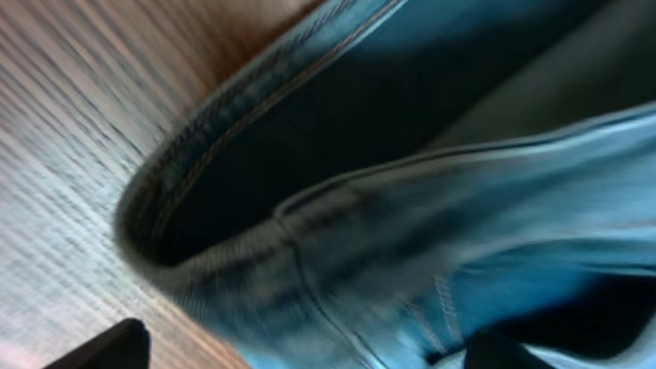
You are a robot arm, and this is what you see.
Query: Find the depth of the spot at (475,155).
[1] 0.071 m [2] 0.107 m
Result: 2
Query: Estimate how far from the lens the spot at (403,248) is.
[1] 0.057 m [2] 0.118 m
Result: 2
Query: i need the depth for the spot at (462,119)
[1] 0.214 m [2] 0.053 m [3] 0.107 m [4] 0.429 m
Result: 3
Query: Is the spot at (483,151) more distant from the camera than 0.16 m?
[1] No [2] Yes
Result: 1
Query: Depth to the spot at (325,68), please.
[1] 0.200 m [2] 0.283 m [3] 0.100 m [4] 0.141 m
Result: 3
Query: Report the depth value at the spot at (94,21).
[1] 0.090 m [2] 0.142 m
Result: 1
Query: How far is the spot at (309,179) from where the picture was taken?
[1] 0.052 m [2] 0.236 m [3] 0.110 m
Result: 3
Query: If you stretched a string from the spot at (462,119) straight to the spot at (475,155), how long would it be, in meters?
Result: 0.010 m
